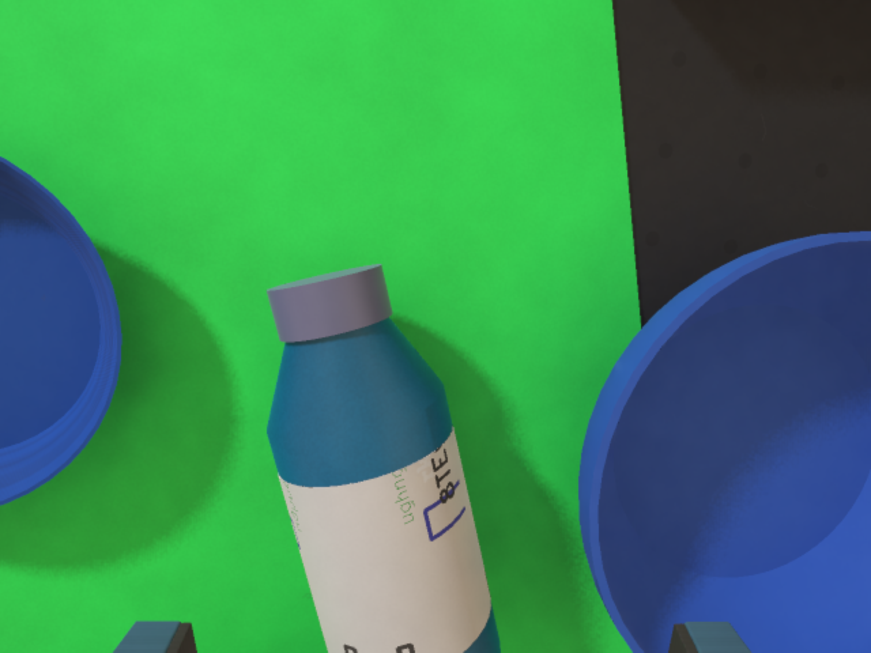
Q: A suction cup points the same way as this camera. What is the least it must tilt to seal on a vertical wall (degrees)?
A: 79 degrees.
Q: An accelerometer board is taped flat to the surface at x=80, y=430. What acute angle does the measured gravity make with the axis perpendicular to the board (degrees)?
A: 55 degrees.
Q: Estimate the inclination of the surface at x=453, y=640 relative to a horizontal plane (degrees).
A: 28 degrees.
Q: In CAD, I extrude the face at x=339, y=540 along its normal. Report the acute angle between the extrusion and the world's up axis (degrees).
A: 24 degrees.
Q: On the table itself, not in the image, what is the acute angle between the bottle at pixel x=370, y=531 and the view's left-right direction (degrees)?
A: 78 degrees.
